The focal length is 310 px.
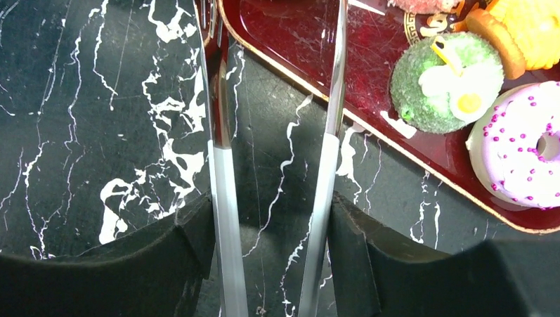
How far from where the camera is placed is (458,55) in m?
0.149

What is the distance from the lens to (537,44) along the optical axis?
154 mm

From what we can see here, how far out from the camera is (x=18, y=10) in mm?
192

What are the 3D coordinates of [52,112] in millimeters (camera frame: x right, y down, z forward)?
(-146, -29, 197)

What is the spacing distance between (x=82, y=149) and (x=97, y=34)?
0.239ft

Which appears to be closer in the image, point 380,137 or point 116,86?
point 380,137

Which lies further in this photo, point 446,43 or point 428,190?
point 428,190

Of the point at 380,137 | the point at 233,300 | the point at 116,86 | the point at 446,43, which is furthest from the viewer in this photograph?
the point at 116,86

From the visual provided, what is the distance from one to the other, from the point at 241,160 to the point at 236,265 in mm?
82

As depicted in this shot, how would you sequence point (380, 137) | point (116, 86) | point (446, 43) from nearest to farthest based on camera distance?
point (446, 43)
point (380, 137)
point (116, 86)

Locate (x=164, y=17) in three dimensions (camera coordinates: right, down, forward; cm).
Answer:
(-7.0, -8.6, 18.7)

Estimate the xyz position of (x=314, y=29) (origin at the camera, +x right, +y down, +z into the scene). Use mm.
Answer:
(20, -76, 180)

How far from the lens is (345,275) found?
0.319ft

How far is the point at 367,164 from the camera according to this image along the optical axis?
0.190 m

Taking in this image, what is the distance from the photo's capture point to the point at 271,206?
0.644 feet

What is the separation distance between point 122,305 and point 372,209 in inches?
6.31

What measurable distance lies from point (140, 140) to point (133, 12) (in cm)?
7.8

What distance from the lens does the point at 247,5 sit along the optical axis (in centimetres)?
18.0

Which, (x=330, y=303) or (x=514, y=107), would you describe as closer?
(x=514, y=107)

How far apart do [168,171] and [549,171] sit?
21.6 cm

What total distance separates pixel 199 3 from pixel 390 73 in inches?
4.79

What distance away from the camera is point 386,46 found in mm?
179

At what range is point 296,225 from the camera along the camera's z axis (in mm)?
197
